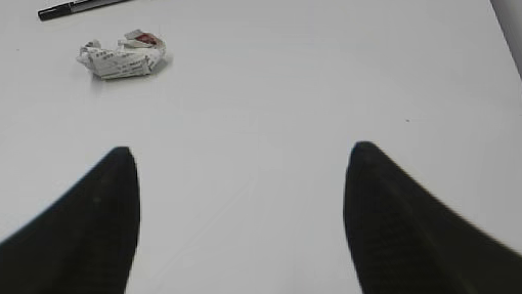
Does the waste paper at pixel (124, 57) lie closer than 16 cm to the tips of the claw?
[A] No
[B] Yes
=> [A]
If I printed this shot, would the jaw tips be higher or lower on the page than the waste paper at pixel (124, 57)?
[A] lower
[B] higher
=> [A]
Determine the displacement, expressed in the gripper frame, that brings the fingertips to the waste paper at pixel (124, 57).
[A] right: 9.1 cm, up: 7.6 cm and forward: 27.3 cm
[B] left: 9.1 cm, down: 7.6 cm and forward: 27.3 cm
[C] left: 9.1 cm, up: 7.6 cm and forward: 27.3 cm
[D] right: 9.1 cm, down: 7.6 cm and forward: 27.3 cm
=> [B]
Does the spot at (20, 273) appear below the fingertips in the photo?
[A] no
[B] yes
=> [B]
